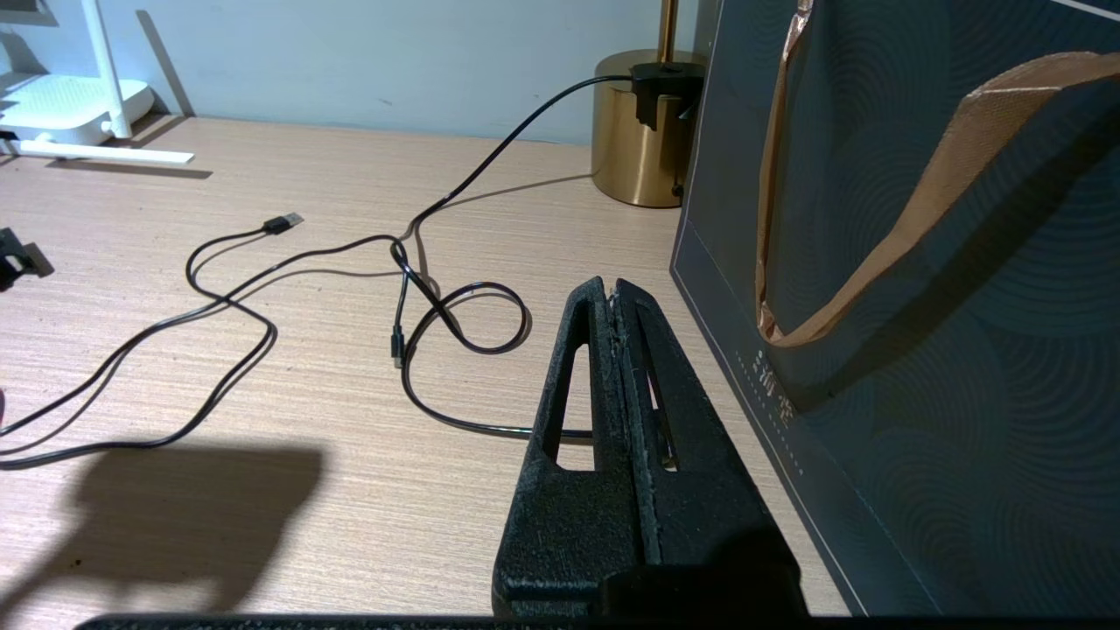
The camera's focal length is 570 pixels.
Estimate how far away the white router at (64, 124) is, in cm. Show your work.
Physical size: about 14.1 cm
Edge pixels: (18, 154), (136, 80)
Size in pixels = sqrt((136 - 18)^2 + (154 - 80)^2) = 139 px
Distance = focal length * physical size / size in pixels = 570 * 14.1 / 139 = 57.8 cm
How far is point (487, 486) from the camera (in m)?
0.312
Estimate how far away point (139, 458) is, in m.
0.321
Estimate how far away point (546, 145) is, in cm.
60.9
